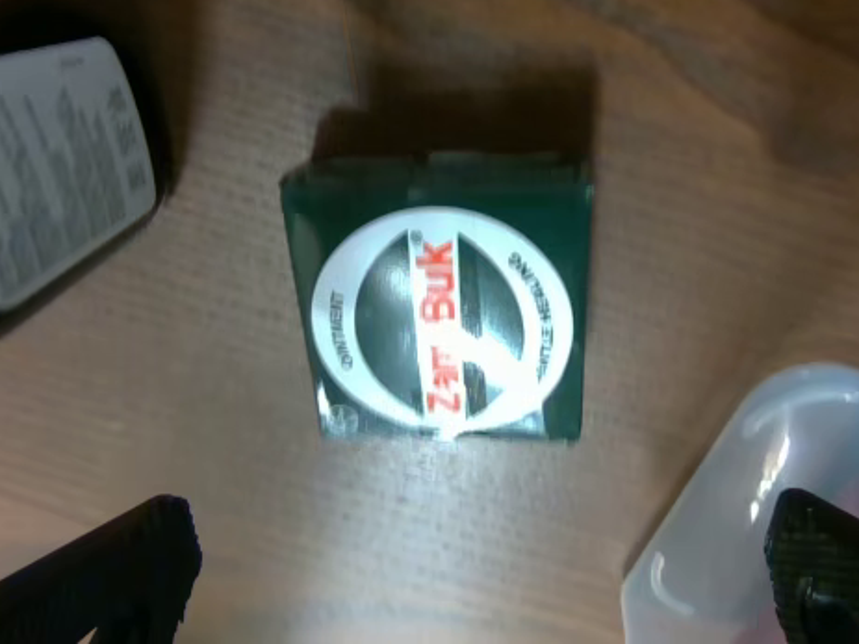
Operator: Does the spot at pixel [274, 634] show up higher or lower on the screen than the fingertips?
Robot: Lower.
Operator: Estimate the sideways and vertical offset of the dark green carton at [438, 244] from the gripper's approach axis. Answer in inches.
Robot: 0.2 in to the left and 1.3 in up.
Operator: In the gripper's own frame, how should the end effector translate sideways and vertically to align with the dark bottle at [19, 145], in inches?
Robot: 2.7 in to the left and 2.1 in up.
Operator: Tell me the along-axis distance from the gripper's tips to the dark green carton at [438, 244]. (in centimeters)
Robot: 4.0 cm.
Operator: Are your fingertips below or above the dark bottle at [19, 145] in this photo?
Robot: Below.
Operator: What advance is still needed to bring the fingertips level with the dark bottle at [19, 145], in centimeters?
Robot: 2.4 cm.
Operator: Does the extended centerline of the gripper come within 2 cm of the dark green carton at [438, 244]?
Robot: No.
